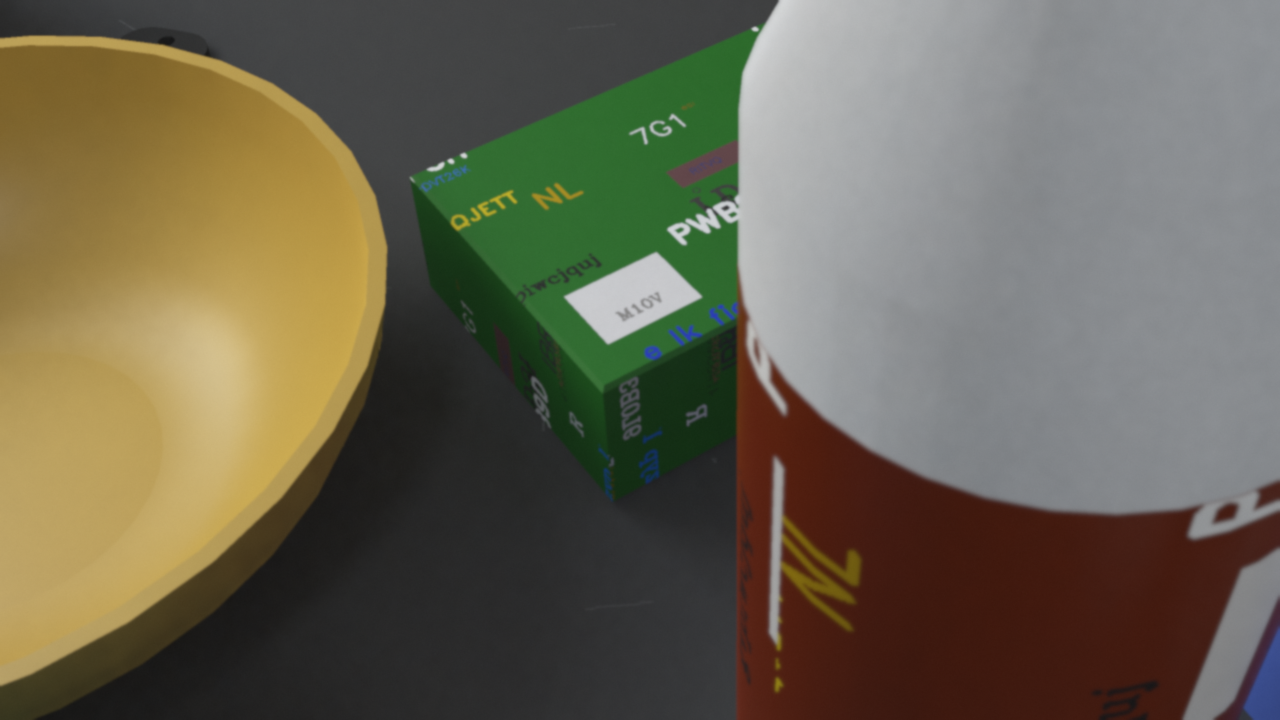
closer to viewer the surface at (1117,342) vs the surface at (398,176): The surface at (1117,342)
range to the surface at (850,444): 13.6 centimeters
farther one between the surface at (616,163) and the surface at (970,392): The surface at (616,163)
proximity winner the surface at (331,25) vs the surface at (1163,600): The surface at (1163,600)
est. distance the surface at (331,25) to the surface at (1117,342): 29.2 centimeters
